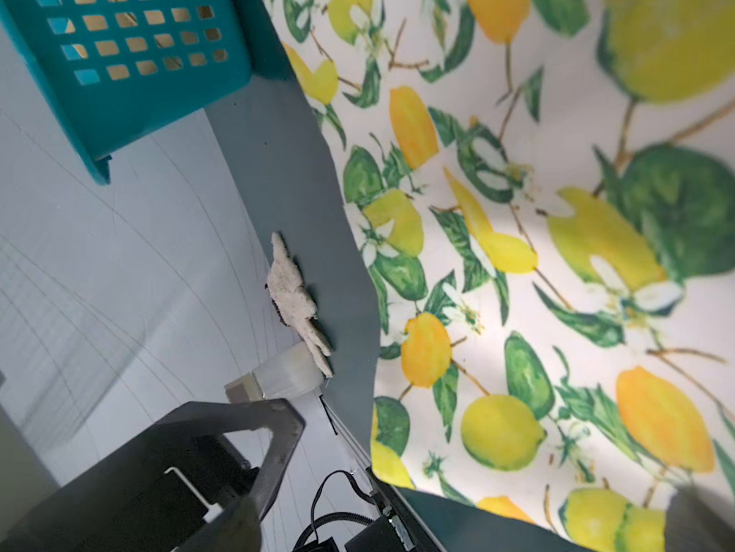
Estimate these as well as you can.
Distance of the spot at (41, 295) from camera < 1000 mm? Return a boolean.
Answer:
True
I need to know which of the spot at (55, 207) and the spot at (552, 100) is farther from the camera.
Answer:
The spot at (55, 207)
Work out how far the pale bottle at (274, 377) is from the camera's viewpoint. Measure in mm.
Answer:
574 mm
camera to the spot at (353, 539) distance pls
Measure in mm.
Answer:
430 mm
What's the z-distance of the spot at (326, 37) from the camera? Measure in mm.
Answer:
135 mm
